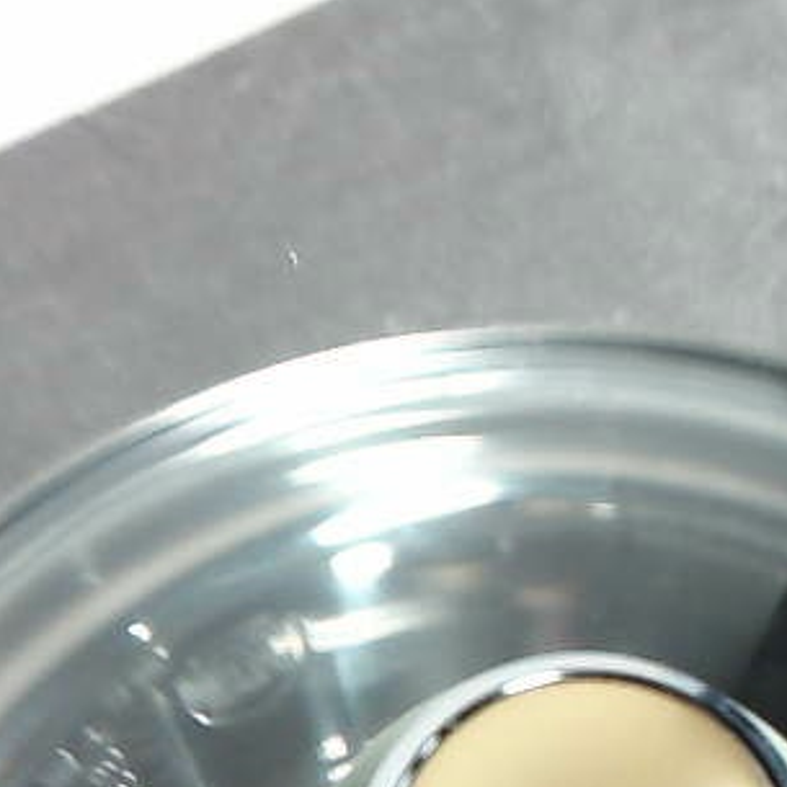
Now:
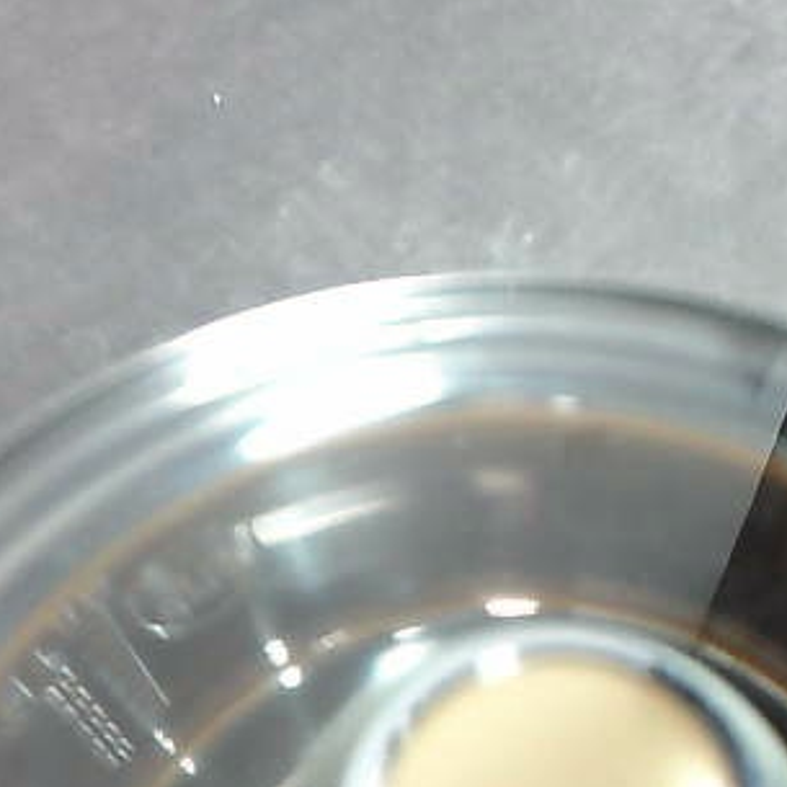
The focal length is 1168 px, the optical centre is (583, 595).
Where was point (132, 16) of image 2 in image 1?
[222, 186]
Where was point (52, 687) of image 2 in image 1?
[99, 766]
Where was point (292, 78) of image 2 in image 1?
[365, 242]
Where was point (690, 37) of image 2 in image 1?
[735, 211]
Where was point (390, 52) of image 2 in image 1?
[456, 221]
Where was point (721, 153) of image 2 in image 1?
[763, 312]
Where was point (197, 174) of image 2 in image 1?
[271, 322]
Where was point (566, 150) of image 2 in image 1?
[616, 308]
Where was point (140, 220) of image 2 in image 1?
[215, 362]
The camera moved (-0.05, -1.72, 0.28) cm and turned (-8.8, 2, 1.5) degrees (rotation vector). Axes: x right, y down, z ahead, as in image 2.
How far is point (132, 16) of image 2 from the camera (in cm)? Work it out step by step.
Match in image 1: (222, 186)
Lens distortion: small
Corrected for the turn = (222, 186) rotated by (8.8, -2, -1.5) degrees = (136, -24)
Parallax in y = -24 - 16 = -40 px
Pixels from centre = -24 - 595 = -619 px
Depth = (focal length * move down - pixels from centre * move ahead) / parallax = (1168 * (-1.72) - (-619) * 0.28) / (-40) = (-2008.96 - (-173.32)) / (-40) = -1835.64 / (-40) = 45.9 cm
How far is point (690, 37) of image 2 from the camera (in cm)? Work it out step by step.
Match in image 1: (735, 211)
Lens distortion: small
Corrected for the turn = (735, 211) rotated by (8.8, -2, -1.5) degrees = (689, -2)
Parallax in y = -2 - 37 = -39 px
Pixels from centre = -2 - 595 = -597 px
Depth = (focal length * move down - pixels from centre * move ahead) / parallax = (1168 * (-1.72) - (-597) * 0.28) / (-39) = (-2008.96 - (-167.16)) / (-39) = -1841.8 / (-39) = 47.2 cm
